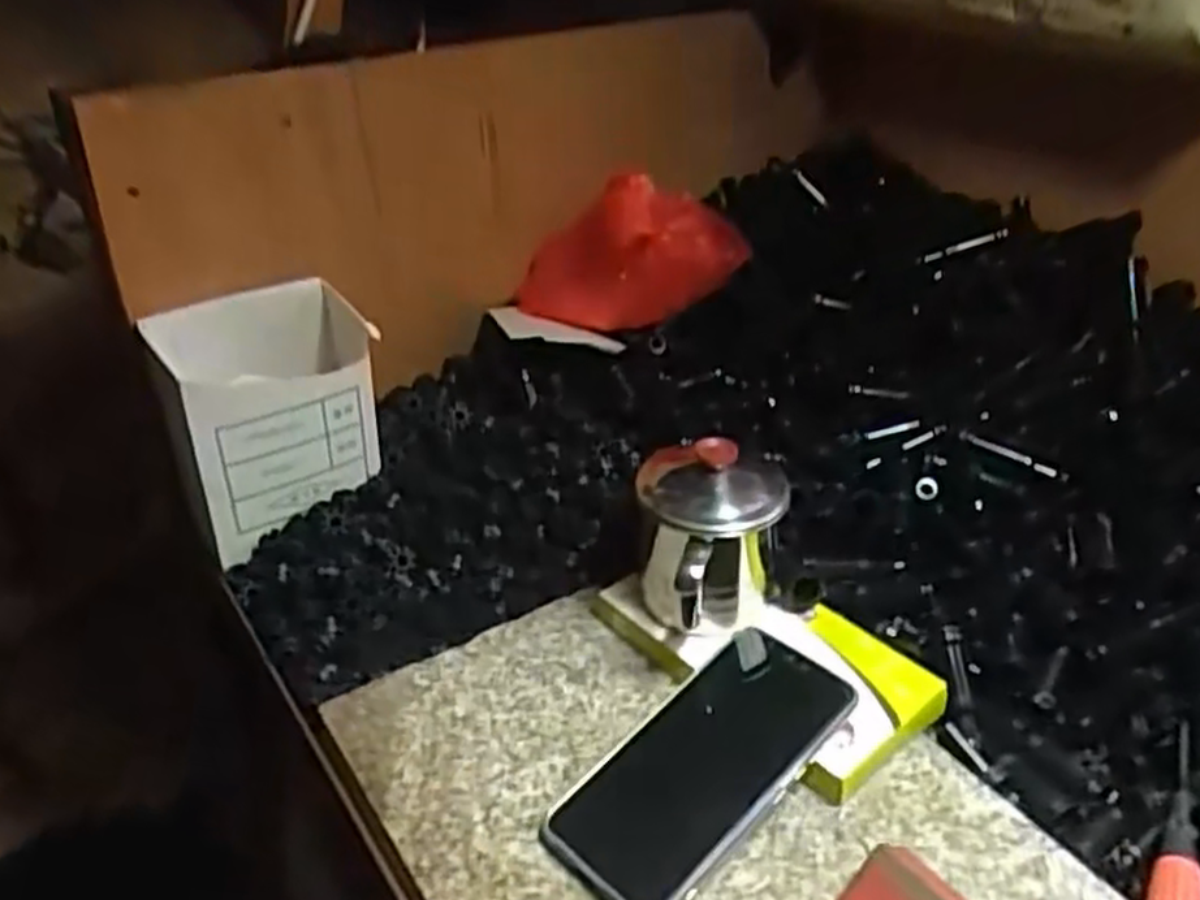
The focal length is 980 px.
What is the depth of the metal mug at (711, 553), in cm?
53.4
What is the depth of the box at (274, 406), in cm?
61.9
